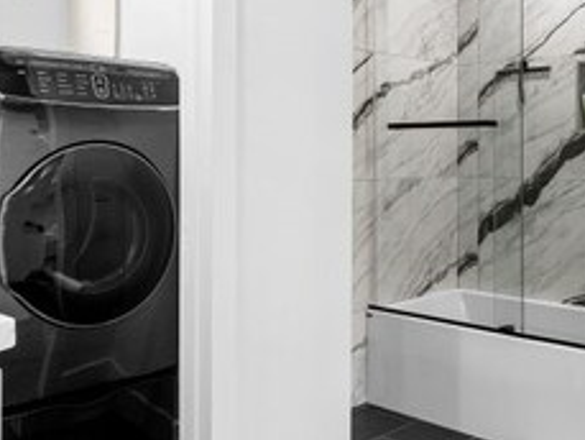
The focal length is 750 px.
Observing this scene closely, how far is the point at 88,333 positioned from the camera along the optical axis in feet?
8.69

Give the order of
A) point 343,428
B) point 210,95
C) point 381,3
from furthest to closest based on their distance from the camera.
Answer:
point 381,3 > point 343,428 > point 210,95

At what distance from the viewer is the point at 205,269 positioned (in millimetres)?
2181

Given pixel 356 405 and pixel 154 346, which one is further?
pixel 356 405

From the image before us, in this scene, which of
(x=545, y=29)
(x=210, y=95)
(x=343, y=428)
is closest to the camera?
(x=210, y=95)

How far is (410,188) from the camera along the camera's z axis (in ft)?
12.4

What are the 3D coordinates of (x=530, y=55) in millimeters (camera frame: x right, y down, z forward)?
(1059, -733, 3189)

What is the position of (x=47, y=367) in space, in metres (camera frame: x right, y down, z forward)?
(-0.76, 0.45, 2.56)

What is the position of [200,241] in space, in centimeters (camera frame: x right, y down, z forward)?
(-25, 5, 218)

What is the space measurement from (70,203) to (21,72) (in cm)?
45

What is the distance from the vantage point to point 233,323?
2.23 m

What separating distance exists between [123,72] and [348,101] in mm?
828

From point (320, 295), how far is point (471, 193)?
1357mm

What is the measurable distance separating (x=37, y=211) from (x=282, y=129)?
0.84 meters

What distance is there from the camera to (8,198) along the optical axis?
2467mm

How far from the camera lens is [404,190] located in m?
3.79

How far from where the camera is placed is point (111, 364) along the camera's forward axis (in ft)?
8.90

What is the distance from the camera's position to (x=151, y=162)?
282 centimetres

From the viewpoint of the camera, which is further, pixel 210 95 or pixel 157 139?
pixel 157 139

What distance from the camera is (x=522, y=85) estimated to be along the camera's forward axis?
3.24 meters

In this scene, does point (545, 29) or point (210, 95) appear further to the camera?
point (545, 29)

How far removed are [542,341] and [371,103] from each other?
4.72 ft

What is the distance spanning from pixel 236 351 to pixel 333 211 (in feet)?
1.88
